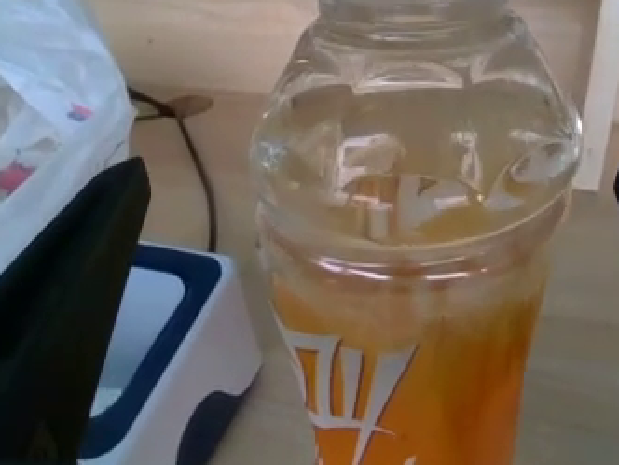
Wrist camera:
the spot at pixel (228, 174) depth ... 458 millimetres.
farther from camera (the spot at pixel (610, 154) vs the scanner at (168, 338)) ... The spot at pixel (610, 154).
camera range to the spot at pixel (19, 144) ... 500 millimetres.
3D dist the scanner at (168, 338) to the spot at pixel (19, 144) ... 348 millimetres.
